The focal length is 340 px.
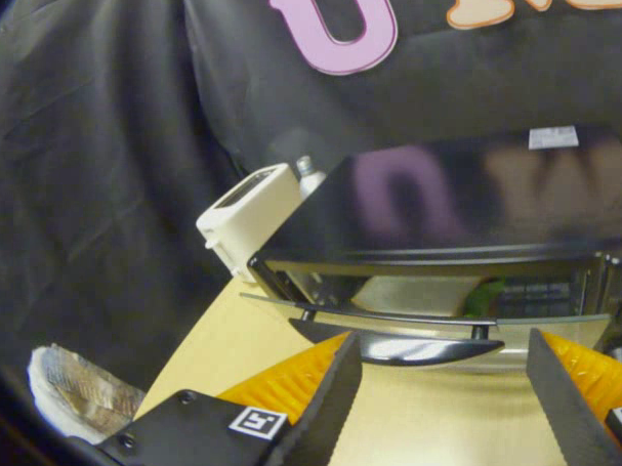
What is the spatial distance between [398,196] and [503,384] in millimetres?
221

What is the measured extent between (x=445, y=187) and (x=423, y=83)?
44.7 cm

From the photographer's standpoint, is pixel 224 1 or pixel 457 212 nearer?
pixel 457 212

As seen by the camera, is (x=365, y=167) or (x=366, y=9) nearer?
(x=365, y=167)

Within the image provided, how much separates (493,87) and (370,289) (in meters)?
0.48

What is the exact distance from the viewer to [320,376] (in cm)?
11.3

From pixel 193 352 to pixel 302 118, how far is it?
644mm

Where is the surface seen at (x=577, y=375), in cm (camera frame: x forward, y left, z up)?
(7.7, -8.1, -5.9)

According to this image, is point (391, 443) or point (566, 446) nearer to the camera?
point (566, 446)

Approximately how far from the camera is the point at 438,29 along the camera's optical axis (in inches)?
18.37

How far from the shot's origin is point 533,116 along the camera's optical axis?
477 mm

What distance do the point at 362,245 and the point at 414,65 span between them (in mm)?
514

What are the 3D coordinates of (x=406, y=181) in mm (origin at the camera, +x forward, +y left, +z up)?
(284, -83, 52)

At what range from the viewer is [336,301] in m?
0.33

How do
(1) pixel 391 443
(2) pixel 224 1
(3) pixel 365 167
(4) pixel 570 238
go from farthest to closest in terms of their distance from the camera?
(2) pixel 224 1, (3) pixel 365 167, (1) pixel 391 443, (4) pixel 570 238

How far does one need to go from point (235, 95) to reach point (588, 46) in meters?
0.86

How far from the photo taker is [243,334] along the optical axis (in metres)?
0.49

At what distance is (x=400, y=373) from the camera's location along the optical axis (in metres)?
0.31

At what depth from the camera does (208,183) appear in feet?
3.06

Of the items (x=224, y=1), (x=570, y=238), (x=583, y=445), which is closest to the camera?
(x=583, y=445)

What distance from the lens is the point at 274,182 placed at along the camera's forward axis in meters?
0.61

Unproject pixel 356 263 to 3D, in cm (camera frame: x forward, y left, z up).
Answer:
(21.9, -2.9, -2.3)

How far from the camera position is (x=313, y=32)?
0.62 metres
